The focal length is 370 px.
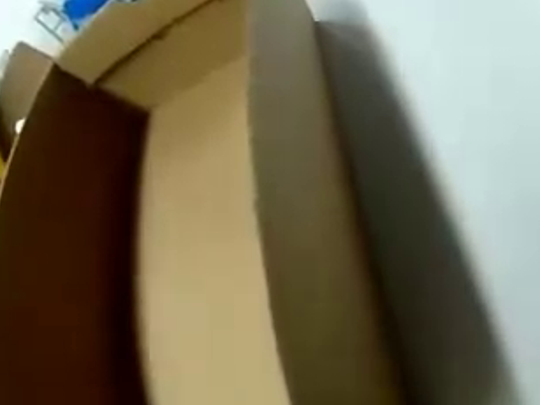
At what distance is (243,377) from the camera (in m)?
0.147

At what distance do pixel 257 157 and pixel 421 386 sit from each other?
0.096 metres

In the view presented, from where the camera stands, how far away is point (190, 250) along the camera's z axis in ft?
0.624

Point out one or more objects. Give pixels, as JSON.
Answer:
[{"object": "box", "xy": [58, 363]}]

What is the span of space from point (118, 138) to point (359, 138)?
0.172 meters

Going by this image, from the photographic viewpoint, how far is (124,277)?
21.4cm

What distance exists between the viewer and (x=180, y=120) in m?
0.241

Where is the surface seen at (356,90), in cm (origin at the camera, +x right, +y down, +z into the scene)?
(4.0, -5.7, 18.0)

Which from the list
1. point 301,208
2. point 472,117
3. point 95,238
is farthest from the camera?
point 95,238

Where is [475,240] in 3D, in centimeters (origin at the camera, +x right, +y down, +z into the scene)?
(7.5, 1.2, 12.1)

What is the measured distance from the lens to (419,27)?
0.595 feet

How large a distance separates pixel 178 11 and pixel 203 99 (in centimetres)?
6.3

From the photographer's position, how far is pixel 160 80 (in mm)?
244

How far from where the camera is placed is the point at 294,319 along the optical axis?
6.9cm

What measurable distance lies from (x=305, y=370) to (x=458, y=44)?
17.5cm

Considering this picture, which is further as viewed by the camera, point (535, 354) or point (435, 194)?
point (435, 194)

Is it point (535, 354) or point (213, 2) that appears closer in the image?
point (535, 354)

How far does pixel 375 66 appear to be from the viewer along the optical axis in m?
0.182
